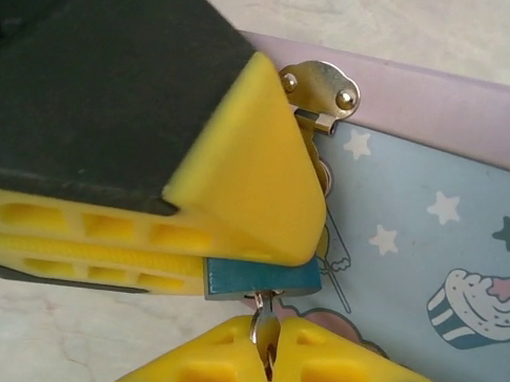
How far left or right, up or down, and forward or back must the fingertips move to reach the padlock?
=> left by 0.2 centimetres, up by 2.0 centimetres and back by 0.2 centimetres
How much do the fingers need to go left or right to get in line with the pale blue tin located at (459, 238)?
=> right by 3.9 centimetres
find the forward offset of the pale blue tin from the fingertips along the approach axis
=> 0.5 centimetres
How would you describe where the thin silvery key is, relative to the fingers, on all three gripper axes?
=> left by 0.1 centimetres, up by 1.0 centimetres and back by 0.5 centimetres
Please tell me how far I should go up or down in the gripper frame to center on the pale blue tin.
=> up by 2.5 centimetres
